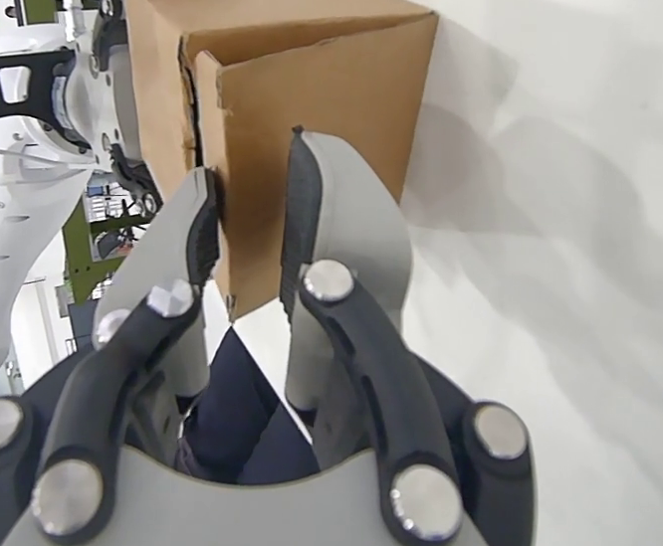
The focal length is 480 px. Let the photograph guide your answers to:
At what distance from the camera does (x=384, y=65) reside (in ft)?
0.423

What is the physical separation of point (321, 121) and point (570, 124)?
61 millimetres

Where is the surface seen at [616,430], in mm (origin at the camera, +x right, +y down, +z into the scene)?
(68, 37, 130)

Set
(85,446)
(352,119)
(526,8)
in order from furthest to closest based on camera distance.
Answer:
1. (352,119)
2. (526,8)
3. (85,446)

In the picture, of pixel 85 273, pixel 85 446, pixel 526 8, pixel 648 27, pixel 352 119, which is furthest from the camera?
pixel 85 273

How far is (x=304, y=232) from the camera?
10.2cm

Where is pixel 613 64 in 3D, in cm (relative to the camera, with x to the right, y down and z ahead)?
(5.9, -4.3, 9.8)

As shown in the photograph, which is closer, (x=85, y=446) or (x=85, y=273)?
(x=85, y=446)

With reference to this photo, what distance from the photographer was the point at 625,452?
129mm

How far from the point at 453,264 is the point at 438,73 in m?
0.063

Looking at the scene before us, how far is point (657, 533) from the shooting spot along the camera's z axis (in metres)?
0.128

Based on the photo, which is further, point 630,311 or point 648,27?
point 630,311

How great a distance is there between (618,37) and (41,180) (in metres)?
0.355

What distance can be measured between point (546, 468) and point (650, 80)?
11.3 centimetres

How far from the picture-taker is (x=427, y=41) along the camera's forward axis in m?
0.136

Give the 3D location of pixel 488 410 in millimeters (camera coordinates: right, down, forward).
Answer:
(23, 20, 81)

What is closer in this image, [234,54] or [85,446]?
[85,446]

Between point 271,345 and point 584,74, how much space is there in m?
0.322

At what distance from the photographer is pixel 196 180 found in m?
0.115

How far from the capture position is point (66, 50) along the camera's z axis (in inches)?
9.20

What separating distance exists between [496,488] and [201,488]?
3.9 cm

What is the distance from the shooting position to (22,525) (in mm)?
58

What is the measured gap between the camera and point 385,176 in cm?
16.4
